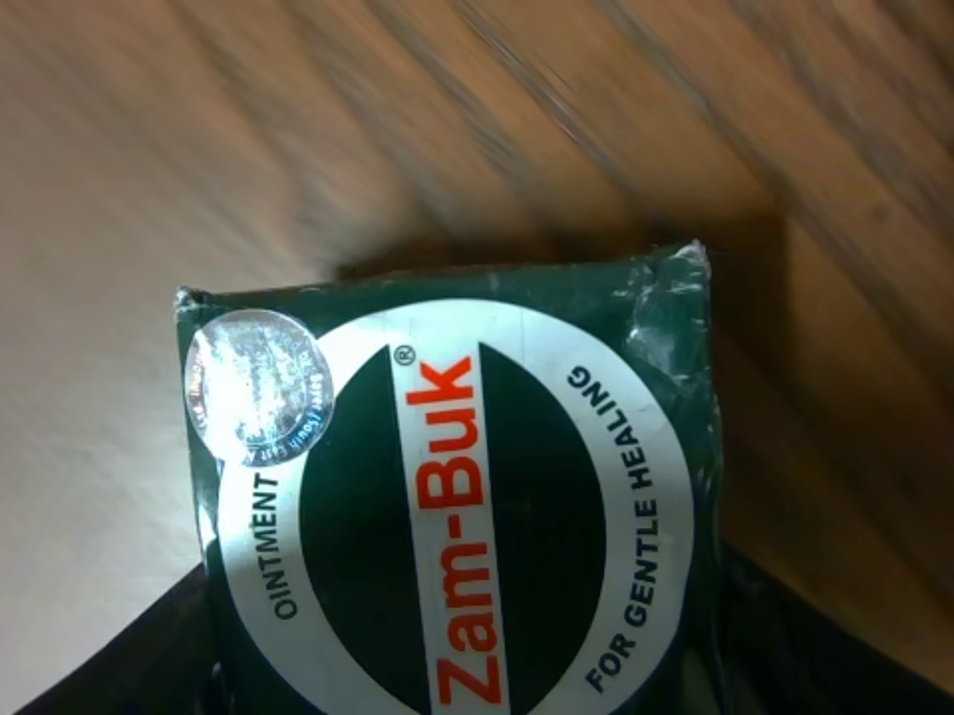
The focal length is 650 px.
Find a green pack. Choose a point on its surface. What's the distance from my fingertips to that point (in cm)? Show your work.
Where the fingertips would meet: at (443, 591), depth ≈ 9.5 cm
Green pack: at (454, 429), depth ≈ 7.2 cm
Ahead = object depth − fingertip depth = 7.2 − 9.5 = -2.3 cm
Right of the fingertips ≈ 0.1 cm
Down from the fingertips ≈ -2.6 cm
Distance = √(ahead² + right² + down²) = √((-2.3)² + 0.1² + (-2.6)²) = 3.5 cm
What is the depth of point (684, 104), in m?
0.093
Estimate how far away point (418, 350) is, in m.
0.072
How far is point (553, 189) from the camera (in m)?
0.099
